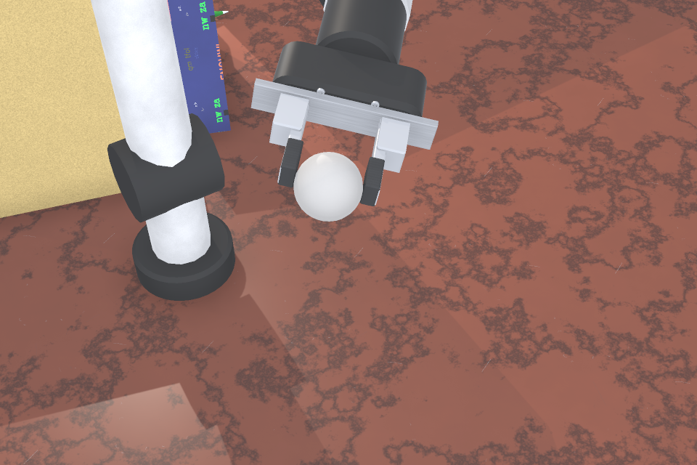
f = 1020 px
[request] The point at (111, 126) vs the ball at (328, 187): is the first one nearer the camera?
[reply] nope
[request] Tell me: the point at (264, 290) or the point at (413, 64), which is nearer the camera?
[reply] The point at (264, 290) is closer to the camera.
[request] Report the depth value at the point at (149, 454).
[reply] Around 89.8 centimeters.
[request] If I'm looking through this camera, how far away is the point at (376, 213)?
[reply] 109.7 centimeters from the camera.
